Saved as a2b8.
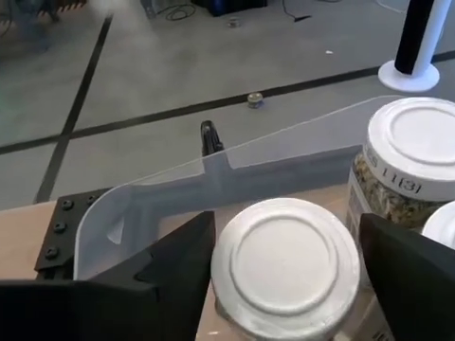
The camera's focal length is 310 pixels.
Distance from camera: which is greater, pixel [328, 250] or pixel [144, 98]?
Pixel [144, 98].
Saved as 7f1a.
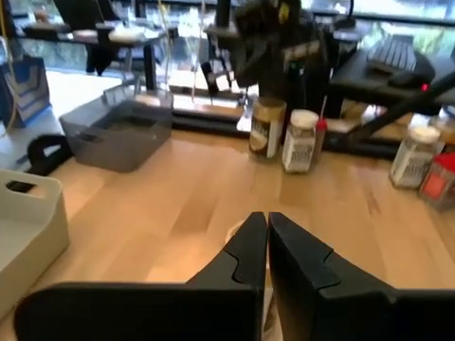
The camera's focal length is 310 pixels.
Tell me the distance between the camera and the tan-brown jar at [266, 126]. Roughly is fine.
I'd estimate 54 cm.
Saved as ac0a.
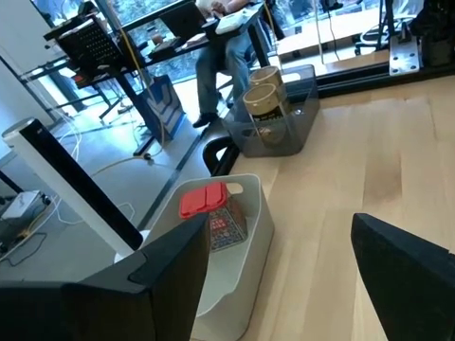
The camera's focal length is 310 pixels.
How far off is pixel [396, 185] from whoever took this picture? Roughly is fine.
Roughly 39 cm.
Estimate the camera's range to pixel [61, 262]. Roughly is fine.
203 cm, roughly.
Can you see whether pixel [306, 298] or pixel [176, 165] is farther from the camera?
The more distant is pixel [176, 165].
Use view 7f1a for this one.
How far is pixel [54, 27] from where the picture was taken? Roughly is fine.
Approximately 192 cm.
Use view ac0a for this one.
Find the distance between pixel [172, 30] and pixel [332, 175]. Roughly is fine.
About 223 cm apart.
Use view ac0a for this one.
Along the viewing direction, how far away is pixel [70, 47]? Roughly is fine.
Around 230 cm.
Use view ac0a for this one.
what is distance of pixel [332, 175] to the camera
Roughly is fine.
Looks like 46 cm.
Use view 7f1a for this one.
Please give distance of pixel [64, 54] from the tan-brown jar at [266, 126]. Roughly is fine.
Roughly 343 cm in a straight line.
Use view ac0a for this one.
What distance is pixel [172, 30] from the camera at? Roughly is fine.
The depth is 233 cm.
